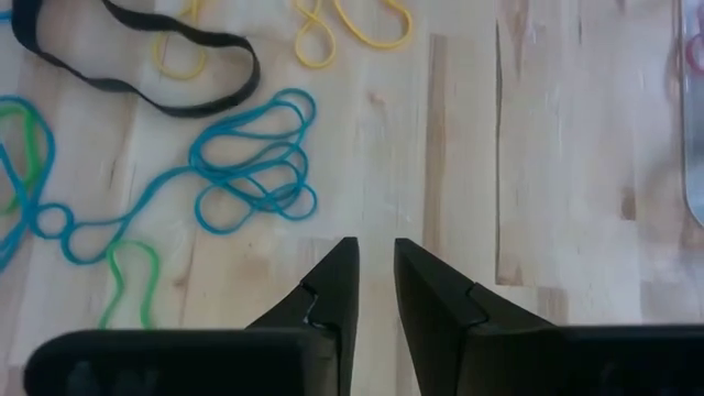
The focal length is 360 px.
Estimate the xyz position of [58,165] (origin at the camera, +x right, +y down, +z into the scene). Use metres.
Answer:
(-0.170, -0.018, 0.207)

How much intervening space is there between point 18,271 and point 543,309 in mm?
297

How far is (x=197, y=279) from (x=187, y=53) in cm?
13.8

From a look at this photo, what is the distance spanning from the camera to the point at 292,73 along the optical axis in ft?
0.73

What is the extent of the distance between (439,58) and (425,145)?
0.06 m

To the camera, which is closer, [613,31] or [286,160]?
[286,160]

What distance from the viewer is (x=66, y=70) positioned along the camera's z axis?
216mm

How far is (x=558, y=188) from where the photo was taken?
216 mm

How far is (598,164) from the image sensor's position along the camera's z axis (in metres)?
0.22

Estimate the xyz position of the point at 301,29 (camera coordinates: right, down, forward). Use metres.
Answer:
(-0.030, -0.106, 0.226)

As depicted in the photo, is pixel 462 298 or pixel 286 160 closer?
pixel 462 298

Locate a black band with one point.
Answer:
(143,72)

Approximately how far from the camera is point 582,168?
0.22 meters

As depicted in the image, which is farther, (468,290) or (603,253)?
(603,253)

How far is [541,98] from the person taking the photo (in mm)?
225

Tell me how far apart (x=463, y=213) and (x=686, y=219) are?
0.454 feet

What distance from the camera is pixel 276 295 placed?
20.1cm

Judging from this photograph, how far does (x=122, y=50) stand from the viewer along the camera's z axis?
0.22 m
